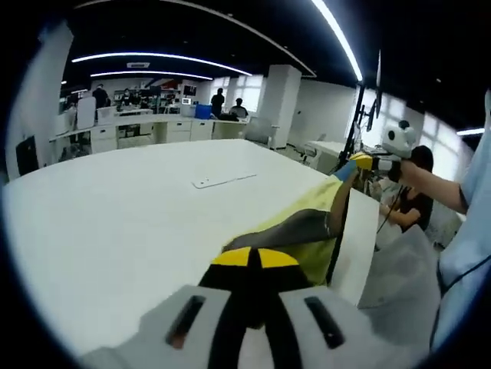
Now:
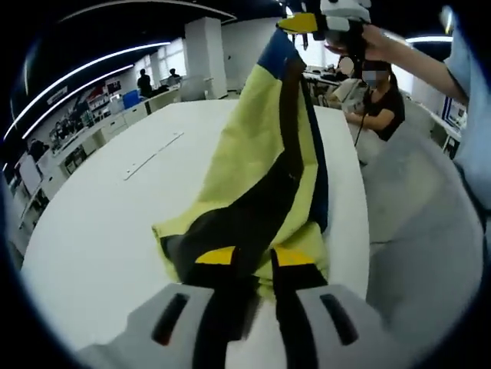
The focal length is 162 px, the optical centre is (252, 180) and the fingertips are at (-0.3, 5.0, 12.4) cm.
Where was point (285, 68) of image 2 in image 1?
[347, 176]
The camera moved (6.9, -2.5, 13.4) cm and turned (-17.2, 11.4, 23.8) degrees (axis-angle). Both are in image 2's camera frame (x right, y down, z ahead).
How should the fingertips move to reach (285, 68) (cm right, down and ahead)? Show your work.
In image 1: (347, 176)
Lens distortion: too large to triangulate
Depth ≈ 14.6 cm
Right of the camera ≈ 3.7 cm
Down from the camera ≈ -12.5 cm
From the fingertips = (right, down, depth) - fingertips = (3.7, -12.5, 14.6) - (-0.3, 5.0, 12.4) = (4.0, -17.5, 2.2) cm
Between the fingers? no
